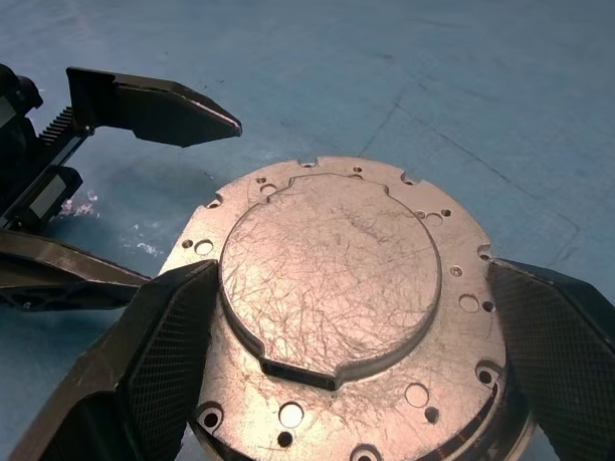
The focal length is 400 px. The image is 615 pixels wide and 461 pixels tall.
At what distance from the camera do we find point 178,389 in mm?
74

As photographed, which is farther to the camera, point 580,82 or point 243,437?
point 580,82

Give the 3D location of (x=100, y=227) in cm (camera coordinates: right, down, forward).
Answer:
(-9.2, -0.1, 17.5)

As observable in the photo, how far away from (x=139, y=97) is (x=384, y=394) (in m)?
0.140

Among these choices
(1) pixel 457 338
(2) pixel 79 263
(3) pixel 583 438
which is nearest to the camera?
(3) pixel 583 438

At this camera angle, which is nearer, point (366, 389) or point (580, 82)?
point (366, 389)

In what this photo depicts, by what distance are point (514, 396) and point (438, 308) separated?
0.076 ft

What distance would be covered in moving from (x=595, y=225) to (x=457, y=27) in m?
0.186

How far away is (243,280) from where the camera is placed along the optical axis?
0.095m

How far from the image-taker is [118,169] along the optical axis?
19.9cm

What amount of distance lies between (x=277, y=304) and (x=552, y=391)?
56mm

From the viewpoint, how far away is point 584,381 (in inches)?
2.57

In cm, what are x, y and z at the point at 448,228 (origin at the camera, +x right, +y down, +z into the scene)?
(3.9, -0.1, 10.8)

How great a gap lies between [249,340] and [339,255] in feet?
0.097

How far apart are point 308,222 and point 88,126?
0.122 m

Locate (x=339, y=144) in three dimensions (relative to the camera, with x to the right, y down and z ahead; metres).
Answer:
(0.016, -0.044, 0.201)

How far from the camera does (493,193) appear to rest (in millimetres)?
175

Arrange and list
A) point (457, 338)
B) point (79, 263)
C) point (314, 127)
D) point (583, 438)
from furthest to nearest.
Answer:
point (314, 127)
point (79, 263)
point (457, 338)
point (583, 438)

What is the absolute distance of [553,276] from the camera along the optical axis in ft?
0.256

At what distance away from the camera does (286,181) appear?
0.122 m

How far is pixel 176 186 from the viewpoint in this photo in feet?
0.617

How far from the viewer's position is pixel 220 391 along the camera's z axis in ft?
0.271
